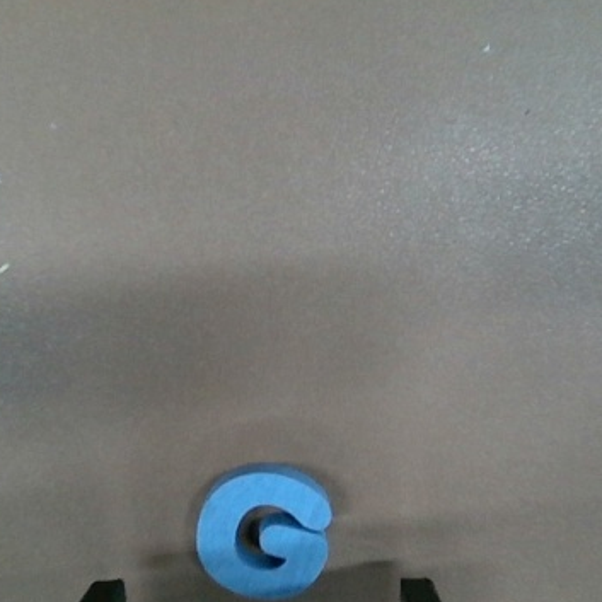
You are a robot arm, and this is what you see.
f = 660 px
<question>For the blue letter, is its width over 4 centimetres? Yes or no?</question>
<answer>No</answer>
<question>Estimate depth: the blue letter.</question>
<answer>15.1 centimetres</answer>
